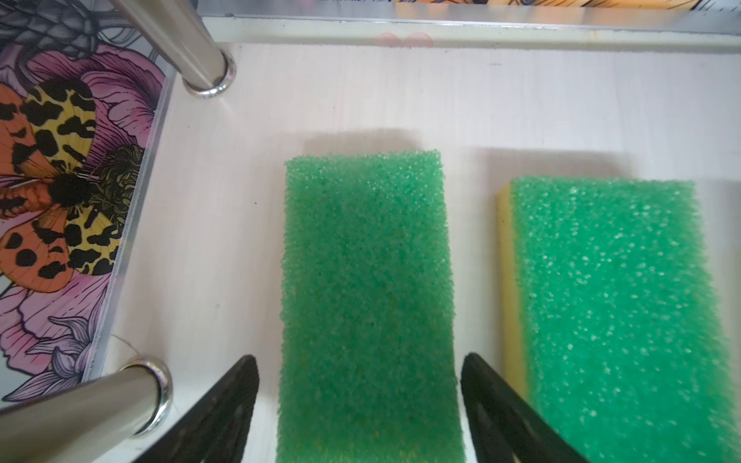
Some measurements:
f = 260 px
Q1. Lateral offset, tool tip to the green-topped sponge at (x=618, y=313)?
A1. My estimate is 3.7 inches right.

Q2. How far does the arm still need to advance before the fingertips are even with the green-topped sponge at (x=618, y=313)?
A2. That'd be 0.3 inches.

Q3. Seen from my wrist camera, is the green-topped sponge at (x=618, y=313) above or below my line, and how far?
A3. Target offset 0.7 inches up.

